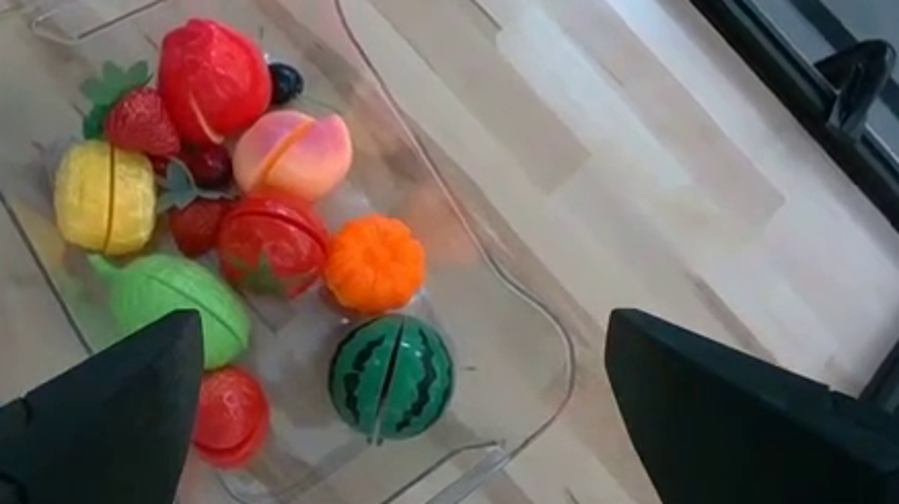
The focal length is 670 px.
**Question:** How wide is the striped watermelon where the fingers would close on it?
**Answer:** 2.2 inches.

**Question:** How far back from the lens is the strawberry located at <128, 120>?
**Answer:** 12.4 inches.

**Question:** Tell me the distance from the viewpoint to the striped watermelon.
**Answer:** 12.0 inches.

